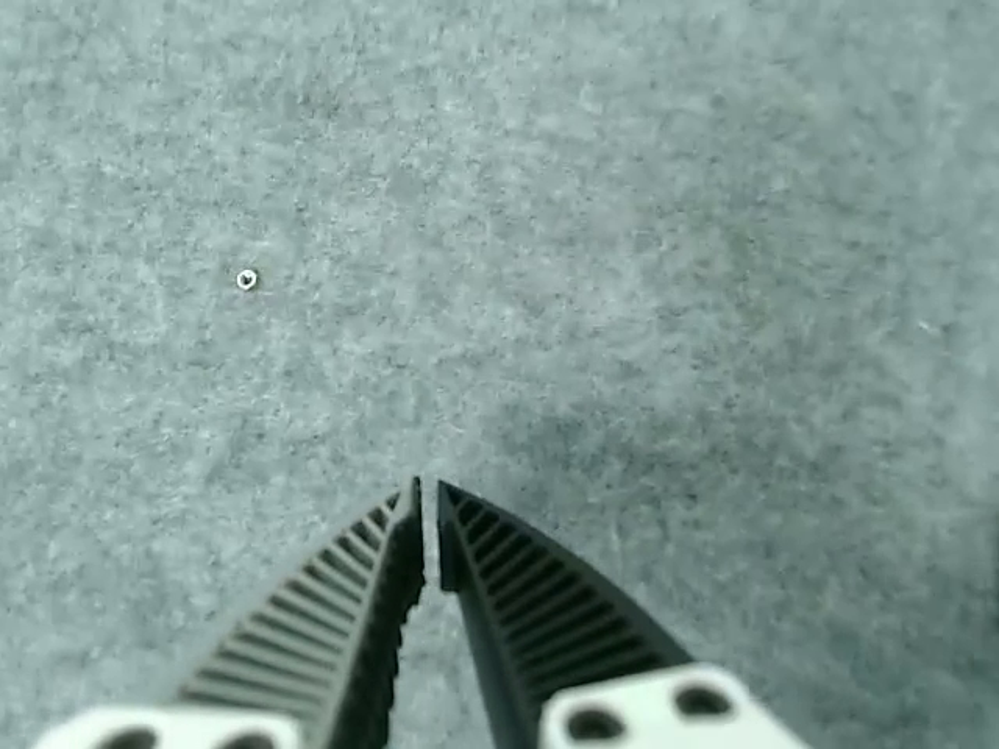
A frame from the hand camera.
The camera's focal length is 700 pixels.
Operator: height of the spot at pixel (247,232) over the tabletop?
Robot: roughly 0 mm
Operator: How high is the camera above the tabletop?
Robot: roughly 179 mm
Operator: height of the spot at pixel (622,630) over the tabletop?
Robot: roughly 84 mm
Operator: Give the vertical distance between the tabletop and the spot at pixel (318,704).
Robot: roughly 97 mm
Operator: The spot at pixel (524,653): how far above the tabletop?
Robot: roughly 87 mm
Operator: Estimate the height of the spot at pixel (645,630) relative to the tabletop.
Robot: roughly 87 mm
